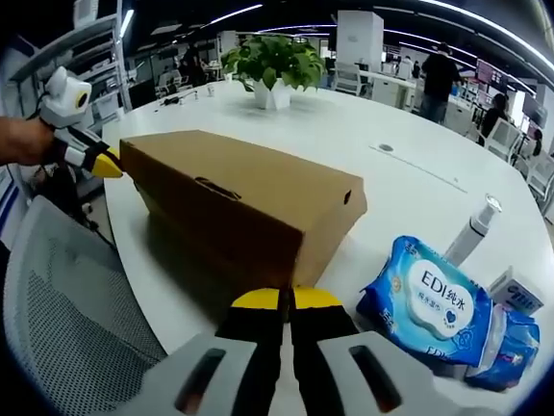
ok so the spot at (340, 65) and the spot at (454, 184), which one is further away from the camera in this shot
spot at (340, 65)
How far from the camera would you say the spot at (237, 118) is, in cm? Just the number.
64.4
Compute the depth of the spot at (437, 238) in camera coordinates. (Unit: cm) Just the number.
24.6
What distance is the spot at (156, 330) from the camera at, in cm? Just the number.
17.1
